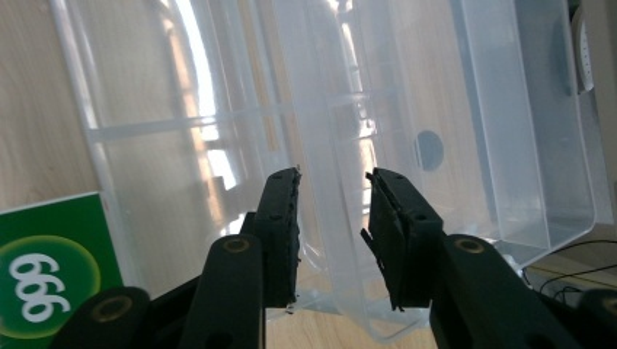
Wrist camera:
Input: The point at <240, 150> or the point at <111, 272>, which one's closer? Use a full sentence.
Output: The point at <111, 272> and the point at <240, 150> differ in depth, and the closer of them is the point at <111, 272>.
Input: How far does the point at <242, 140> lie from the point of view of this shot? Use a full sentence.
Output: The camera is separated from the point at <242, 140> by 28.6 cm.
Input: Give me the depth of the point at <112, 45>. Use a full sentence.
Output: The point at <112, 45> is at a depth of 25.1 cm.
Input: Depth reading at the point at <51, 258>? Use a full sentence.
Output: In this image, the depth of the point at <51, 258> is roughly 16.6 cm.
